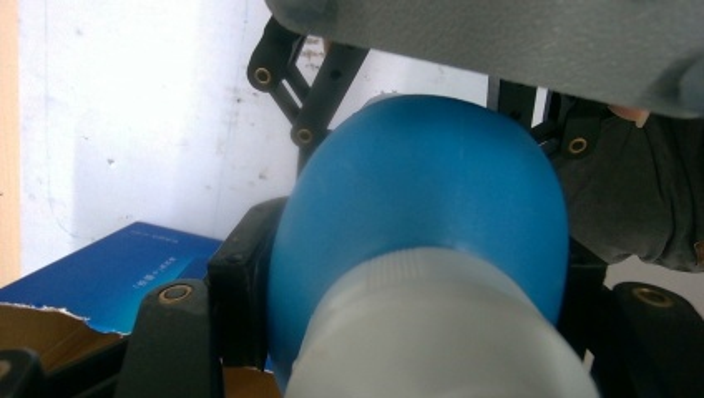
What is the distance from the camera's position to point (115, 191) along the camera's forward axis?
373 mm

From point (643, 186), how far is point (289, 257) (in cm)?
48.4

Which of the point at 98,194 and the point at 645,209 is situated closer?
the point at 98,194

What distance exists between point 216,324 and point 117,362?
0.018 metres

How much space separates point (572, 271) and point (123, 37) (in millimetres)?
399

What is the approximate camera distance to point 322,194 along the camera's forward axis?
7.1 centimetres

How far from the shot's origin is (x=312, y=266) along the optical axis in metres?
0.069

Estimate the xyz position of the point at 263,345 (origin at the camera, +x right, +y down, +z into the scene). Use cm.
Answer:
(-2.0, 3.2, 7.9)

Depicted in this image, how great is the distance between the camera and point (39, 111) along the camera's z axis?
0.352 m

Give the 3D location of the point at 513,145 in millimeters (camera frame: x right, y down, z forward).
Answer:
(32, -11, 72)

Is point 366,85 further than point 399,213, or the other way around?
point 366,85

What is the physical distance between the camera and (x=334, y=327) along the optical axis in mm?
48

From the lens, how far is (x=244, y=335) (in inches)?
2.97

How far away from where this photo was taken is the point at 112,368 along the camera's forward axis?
0.210 ft

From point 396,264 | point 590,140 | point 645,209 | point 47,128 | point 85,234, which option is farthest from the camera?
point 645,209

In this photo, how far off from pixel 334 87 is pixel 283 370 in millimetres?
67

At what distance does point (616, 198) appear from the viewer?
16.33 inches
